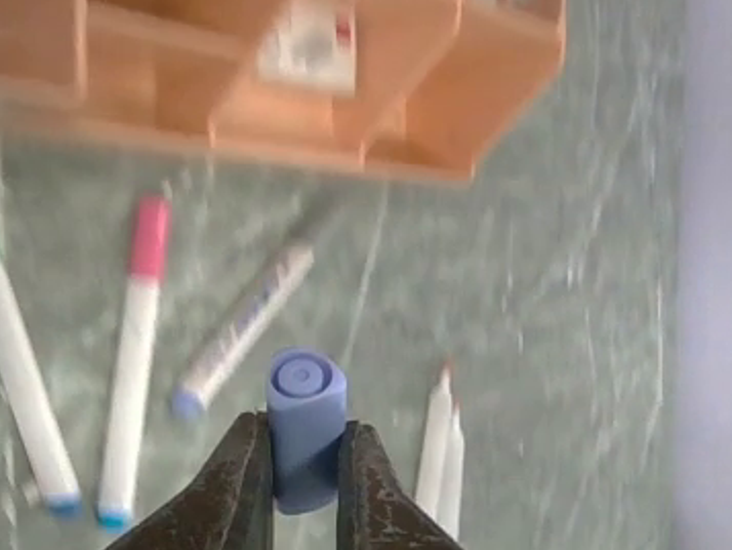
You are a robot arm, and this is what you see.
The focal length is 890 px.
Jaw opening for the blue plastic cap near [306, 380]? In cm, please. 1 centimetre
